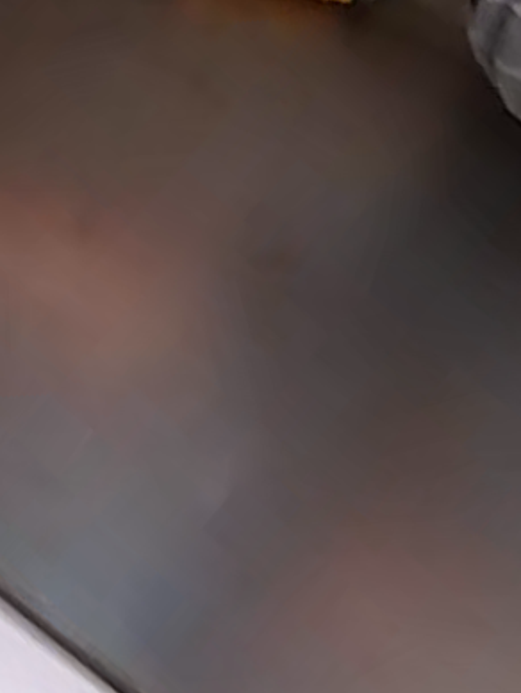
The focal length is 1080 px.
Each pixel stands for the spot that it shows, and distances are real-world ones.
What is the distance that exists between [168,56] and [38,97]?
0.222ft

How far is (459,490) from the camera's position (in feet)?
1.689

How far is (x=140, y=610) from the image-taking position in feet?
1.670

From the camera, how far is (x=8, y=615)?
49.4 cm

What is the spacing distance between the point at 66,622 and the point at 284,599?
99 mm

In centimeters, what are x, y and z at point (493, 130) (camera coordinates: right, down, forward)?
(11.8, -11.0, 54.2)

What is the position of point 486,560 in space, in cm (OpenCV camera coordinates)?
(10.0, 9.4, 49.9)

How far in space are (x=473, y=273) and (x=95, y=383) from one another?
19.5 cm

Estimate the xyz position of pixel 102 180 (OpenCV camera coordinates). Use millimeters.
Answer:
(-78, -82, 523)

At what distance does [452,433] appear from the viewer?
0.524 meters

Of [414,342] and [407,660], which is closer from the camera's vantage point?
[407,660]

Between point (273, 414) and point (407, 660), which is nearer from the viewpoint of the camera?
point (407, 660)

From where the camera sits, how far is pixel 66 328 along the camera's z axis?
524mm

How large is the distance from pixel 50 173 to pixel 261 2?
0.449ft

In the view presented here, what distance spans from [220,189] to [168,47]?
76mm

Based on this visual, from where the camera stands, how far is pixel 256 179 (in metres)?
0.543

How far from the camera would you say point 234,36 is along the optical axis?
527 mm

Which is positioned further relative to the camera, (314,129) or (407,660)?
(314,129)

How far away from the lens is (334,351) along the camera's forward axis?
0.543m

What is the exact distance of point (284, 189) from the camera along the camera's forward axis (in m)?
0.546

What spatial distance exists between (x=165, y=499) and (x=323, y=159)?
18.7cm
